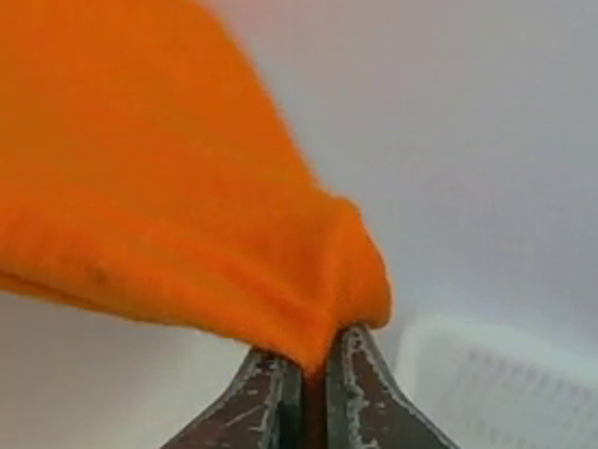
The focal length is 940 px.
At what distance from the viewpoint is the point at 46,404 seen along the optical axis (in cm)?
58.4

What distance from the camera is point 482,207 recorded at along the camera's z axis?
0.55 metres

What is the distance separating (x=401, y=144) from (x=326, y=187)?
57 millimetres

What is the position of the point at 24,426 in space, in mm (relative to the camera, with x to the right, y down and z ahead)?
(-163, 120, 570)

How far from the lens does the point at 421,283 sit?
60.0 centimetres

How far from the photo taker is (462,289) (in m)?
0.60

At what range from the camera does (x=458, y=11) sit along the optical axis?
46.9 centimetres

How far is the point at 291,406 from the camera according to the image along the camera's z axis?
10.5cm

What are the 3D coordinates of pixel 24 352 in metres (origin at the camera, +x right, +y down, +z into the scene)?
(-0.172, 0.080, 0.602)

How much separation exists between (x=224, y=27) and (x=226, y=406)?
1.376 ft

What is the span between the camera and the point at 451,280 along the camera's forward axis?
59.3 centimetres

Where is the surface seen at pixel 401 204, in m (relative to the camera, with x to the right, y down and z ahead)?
(0.062, -0.012, 0.560)

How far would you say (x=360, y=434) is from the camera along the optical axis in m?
0.10

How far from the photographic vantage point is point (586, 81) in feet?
1.57
